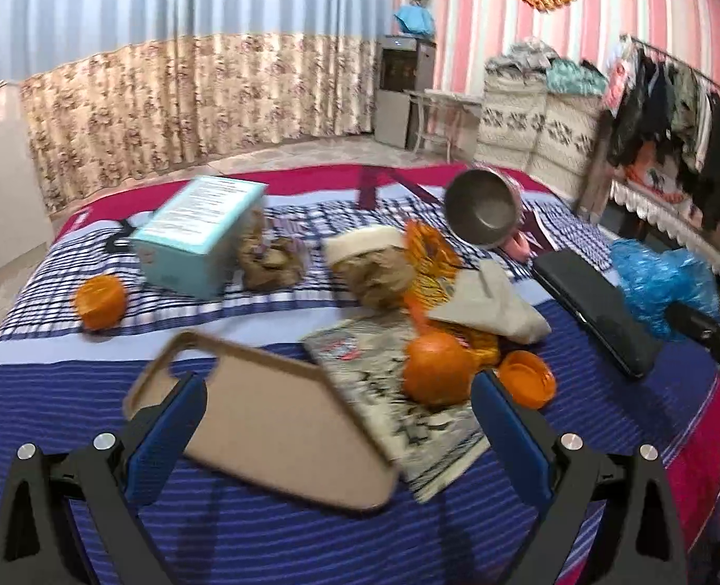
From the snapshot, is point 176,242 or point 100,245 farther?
point 100,245

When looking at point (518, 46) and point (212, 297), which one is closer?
point (212, 297)

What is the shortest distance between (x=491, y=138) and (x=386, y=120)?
108.0cm

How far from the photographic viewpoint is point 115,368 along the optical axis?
15.7 cm

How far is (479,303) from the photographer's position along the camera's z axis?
21.0cm

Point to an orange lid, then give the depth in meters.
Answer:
[528,380], 0.179 meters

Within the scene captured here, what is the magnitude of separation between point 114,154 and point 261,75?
119.6 cm

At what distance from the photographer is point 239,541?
104 millimetres

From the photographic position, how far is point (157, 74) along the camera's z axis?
137.8 cm

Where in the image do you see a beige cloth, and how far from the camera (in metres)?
(494, 307), 0.201 metres

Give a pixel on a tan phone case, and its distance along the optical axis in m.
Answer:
[264,422], 0.155 m

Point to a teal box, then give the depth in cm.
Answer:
[201,236], 20.0 cm

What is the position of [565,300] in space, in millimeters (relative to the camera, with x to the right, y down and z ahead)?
(183, 8, 246)

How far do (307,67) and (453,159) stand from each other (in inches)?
55.05

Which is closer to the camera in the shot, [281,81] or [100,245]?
[100,245]

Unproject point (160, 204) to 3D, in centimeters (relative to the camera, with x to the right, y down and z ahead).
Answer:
(-22.1, -9.8, 30.2)

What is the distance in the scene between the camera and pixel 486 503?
5.00 inches

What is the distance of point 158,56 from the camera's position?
4.289 feet

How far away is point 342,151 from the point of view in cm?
234.6

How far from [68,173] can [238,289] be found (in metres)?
2.140

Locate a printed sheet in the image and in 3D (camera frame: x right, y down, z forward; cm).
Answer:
[390,396], at (1.6, 5.4, 16.4)

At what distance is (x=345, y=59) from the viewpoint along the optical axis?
7.198 ft

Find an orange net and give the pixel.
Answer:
(431,260)
